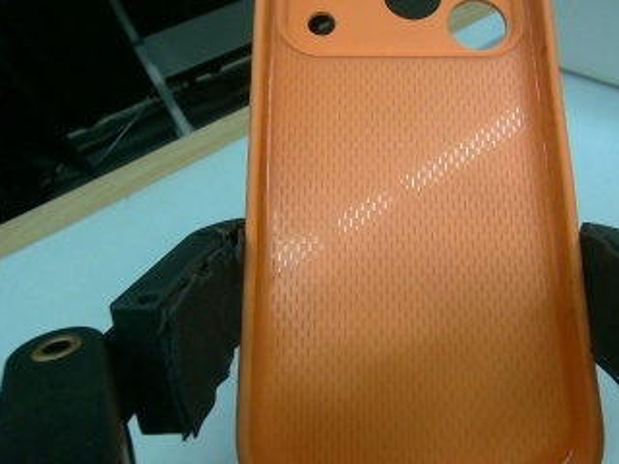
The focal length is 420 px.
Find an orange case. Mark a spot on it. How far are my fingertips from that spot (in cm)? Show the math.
Where the fingertips would meet: at (407, 260), depth ≈ 11.4 cm
Orange case: at (414, 356), depth ≈ 8.7 cm
Ahead = object depth - fingertip depth = 8.7 - 11.4 = -2.7 cm
Right of the fingertips ≈ -0.1 cm
Down from the fingertips ≈ 1.8 cm
Total distance = sqrt(ahead^2 + right^2 + down^2) = sqrt((-2.7)^2 + (-0.1)^2 + 1.8^2) = 3.2 cm
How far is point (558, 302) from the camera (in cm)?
8.8
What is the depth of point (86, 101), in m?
1.797
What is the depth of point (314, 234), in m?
0.093
